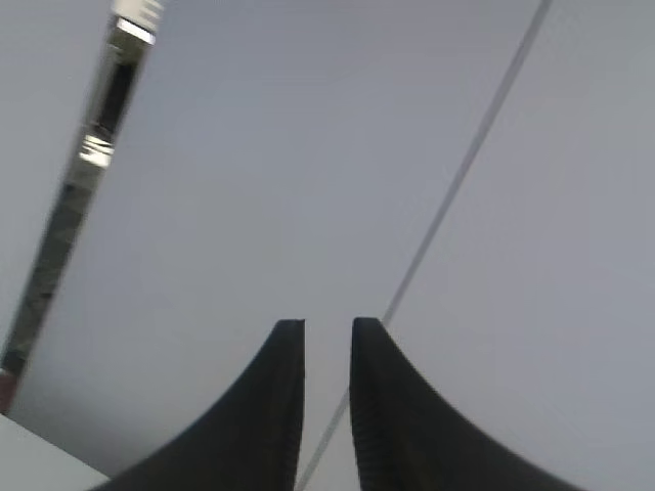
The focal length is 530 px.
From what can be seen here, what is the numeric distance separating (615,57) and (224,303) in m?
0.49

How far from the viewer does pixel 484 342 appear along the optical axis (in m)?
0.58

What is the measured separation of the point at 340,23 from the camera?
1.814 ft

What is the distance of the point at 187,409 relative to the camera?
651 millimetres

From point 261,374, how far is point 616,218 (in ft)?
1.79

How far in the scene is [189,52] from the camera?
57.1 centimetres

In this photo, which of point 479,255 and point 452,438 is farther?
point 479,255

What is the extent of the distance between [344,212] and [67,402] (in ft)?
1.41

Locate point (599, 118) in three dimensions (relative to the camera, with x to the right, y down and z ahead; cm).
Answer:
(26.5, -11.2, 53.2)

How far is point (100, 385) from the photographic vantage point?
0.66 metres

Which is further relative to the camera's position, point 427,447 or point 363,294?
point 363,294

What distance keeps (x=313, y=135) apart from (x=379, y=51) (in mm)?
110

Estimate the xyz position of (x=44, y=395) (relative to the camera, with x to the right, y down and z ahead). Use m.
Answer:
(-0.365, 0.208, 0.671)

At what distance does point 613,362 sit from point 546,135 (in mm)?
252

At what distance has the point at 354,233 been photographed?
0.59m

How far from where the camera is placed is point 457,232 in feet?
1.86

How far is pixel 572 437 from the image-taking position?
1.915ft

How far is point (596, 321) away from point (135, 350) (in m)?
0.53

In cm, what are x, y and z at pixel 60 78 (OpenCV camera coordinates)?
(-29.9, -16.7, 58.3)

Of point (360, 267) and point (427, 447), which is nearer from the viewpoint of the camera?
point (427, 447)

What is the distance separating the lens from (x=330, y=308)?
60.9 cm
